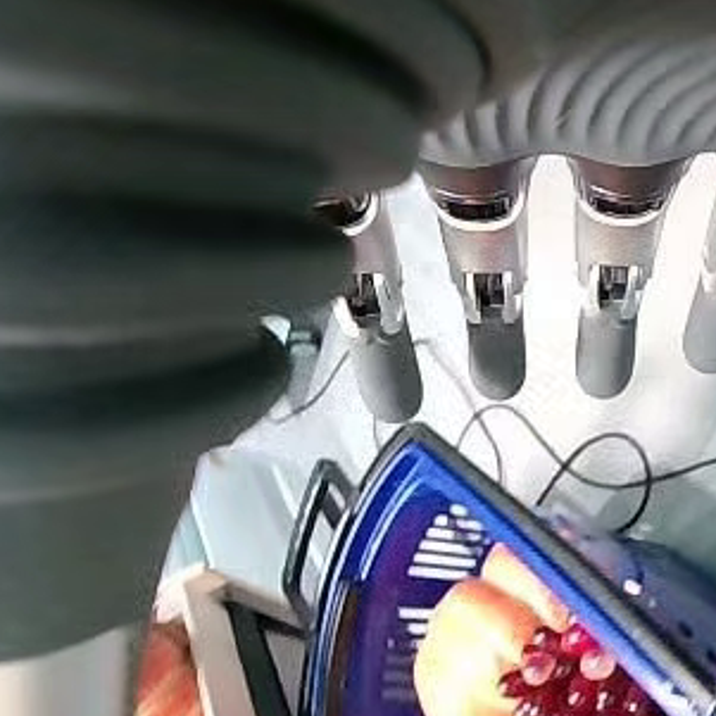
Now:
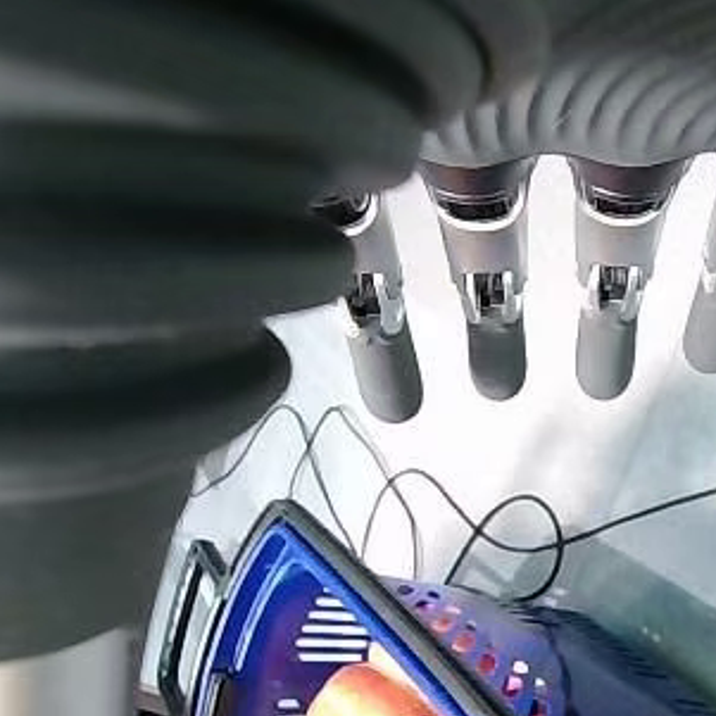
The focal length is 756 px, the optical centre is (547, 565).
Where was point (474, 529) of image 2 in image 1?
[560, 464]
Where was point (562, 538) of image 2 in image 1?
[651, 476]
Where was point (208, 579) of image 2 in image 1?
[332, 495]
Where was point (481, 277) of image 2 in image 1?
on the gripper
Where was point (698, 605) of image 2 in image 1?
out of view
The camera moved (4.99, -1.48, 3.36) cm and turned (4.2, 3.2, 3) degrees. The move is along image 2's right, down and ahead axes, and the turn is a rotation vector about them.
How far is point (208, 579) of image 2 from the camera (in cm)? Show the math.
Match in image 1: (332, 495)
Lens distortion: small
Without the rotation = (332, 495) rotated by (-4.2, -3.2, -3) degrees = (284, 562)
Shift in x = 284 - 208 = 76 px
Pixels from centre = 284 - 547 = -263 px
Depth = (focal length * move right - pixels from centre * move ahead) / shift = (756 * 4.99 - (-263) * 3.36) / 76 = (3772.44 - (-883.68)) / 76 = 4656.12 / 76 = 61.3 cm
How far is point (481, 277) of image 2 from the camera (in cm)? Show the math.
Match in image 1: it moves with the camera, so can't triangulate
Depth by eye ≈ 14.4 cm
